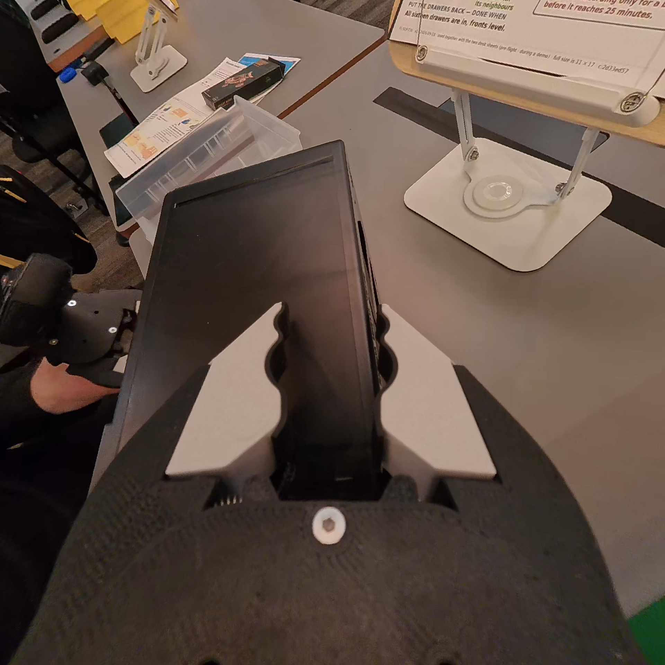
Point (x=361, y=154) is how far from point (x=265, y=267), in inches? Leave out the unit.
17.6
Point (x=372, y=626) is how far from point (x=191, y=161), in inches? Leave out the unit.
26.2
Point (x=149, y=406) is how far from point (x=396, y=461), in inches? Leave out the unit.
5.8
Which is closer to the camera if you compare point (x=386, y=188) and point (x=265, y=267)?
point (x=265, y=267)
Point (x=361, y=154) is how far from the camera, in inches? Leave out the unit.
20.1
Which one is less deep in the scene, point (x=396, y=461) or point (x=149, y=406)?
point (x=396, y=461)
Is distance camera to point (x=191, y=161) smaller than 39 inches? (yes/no)
Yes.
